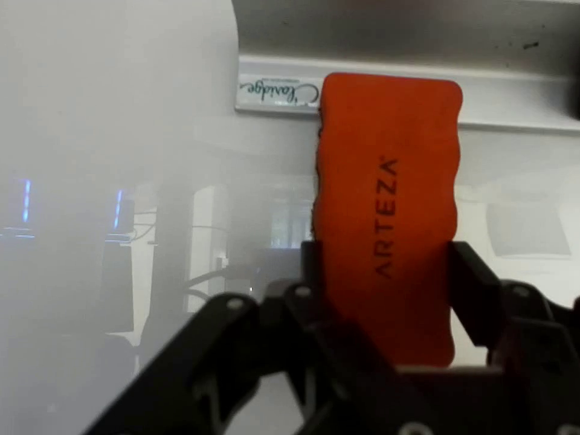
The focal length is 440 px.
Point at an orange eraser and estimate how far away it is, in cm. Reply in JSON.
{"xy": [389, 206], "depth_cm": 16.5}
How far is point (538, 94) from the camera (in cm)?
20.6
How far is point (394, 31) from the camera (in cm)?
17.8
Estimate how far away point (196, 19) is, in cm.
21.5
